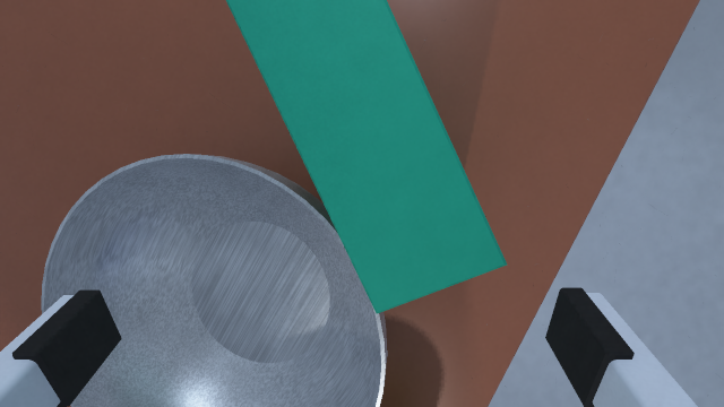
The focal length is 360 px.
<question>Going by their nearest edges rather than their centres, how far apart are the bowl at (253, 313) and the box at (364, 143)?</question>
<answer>approximately 1 in</answer>
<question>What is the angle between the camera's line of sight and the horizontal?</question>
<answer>approximately 77°</answer>
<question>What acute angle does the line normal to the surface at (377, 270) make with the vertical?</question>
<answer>approximately 0°</answer>
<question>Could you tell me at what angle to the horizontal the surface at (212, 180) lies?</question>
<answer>approximately 52°</answer>
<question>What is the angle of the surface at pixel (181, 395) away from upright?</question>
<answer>approximately 40°</answer>
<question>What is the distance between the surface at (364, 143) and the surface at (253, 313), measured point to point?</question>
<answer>approximately 10 in</answer>
